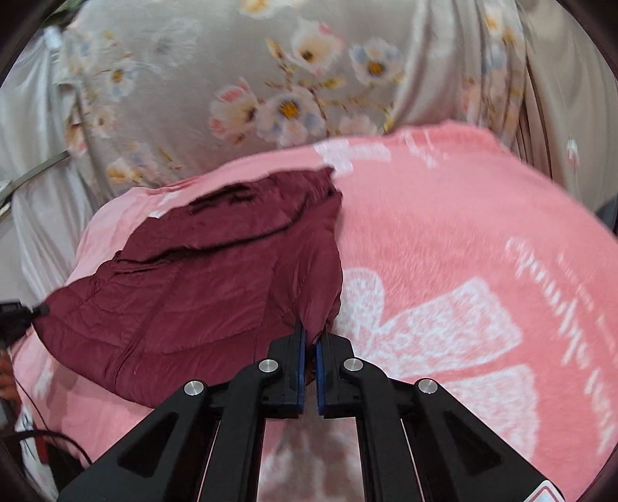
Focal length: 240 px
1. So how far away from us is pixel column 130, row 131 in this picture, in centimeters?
59.7 cm, roughly.
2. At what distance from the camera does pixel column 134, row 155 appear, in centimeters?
Maybe 67.3 cm.
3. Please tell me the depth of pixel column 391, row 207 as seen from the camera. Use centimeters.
Maybe 36.2 cm.
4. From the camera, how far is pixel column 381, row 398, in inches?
I'd estimate 2.4 in.
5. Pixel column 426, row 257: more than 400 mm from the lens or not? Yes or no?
no
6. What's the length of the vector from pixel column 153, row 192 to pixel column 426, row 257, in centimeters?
Best guess: 96.7 cm.
